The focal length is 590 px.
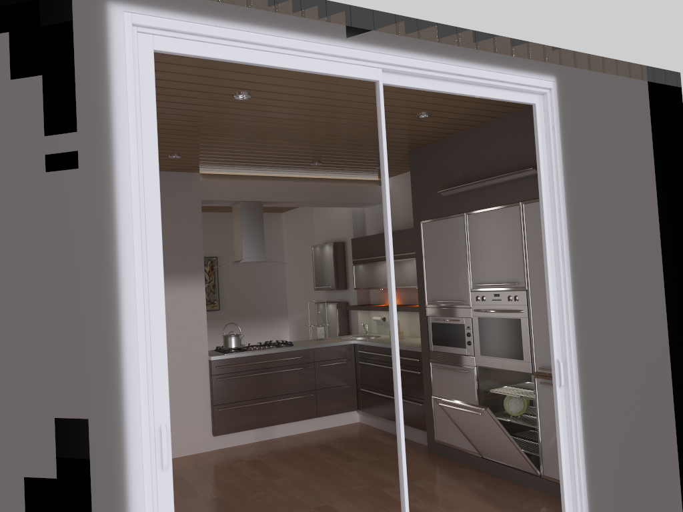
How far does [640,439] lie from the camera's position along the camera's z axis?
346 centimetres

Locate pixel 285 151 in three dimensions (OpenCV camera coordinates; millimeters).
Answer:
(-486, -901, 5105)

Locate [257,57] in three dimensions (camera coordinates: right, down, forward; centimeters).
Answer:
(-35, -83, 247)

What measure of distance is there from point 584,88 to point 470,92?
0.83 metres

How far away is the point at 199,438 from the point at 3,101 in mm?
4310

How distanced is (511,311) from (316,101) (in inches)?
80.1

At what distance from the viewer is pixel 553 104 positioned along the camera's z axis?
10.8 feet

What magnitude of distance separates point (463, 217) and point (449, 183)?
339 millimetres

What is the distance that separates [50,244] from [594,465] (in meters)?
2.94

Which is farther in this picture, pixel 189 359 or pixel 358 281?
pixel 358 281

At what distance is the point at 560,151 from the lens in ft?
10.8

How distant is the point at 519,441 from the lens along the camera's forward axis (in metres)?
4.62

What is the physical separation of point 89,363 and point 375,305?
4817 millimetres

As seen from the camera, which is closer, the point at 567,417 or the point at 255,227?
the point at 567,417

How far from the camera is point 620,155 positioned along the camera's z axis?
3544 millimetres

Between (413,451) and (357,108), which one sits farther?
(413,451)

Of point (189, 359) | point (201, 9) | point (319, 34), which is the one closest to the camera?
point (201, 9)

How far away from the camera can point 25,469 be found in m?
1.94

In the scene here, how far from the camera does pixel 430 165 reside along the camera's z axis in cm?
512

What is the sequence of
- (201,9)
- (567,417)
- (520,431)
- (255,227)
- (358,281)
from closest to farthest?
(201,9) → (567,417) → (520,431) → (255,227) → (358,281)

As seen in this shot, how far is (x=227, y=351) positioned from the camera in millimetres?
5917

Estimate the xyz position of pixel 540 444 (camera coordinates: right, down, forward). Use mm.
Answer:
(1392, 1318, 4136)

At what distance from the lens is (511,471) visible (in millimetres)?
4388
